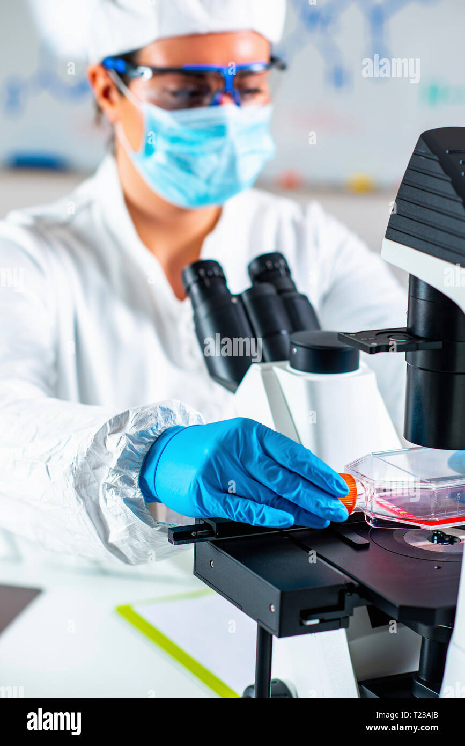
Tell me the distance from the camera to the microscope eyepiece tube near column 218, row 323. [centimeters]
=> 100.3 centimetres
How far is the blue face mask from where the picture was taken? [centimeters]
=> 129.9 centimetres
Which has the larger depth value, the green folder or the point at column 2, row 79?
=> the point at column 2, row 79
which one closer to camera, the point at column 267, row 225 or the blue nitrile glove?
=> the blue nitrile glove
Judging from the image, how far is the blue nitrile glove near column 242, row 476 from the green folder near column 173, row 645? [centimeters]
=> 18.5 centimetres
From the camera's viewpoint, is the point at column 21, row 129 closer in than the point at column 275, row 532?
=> no
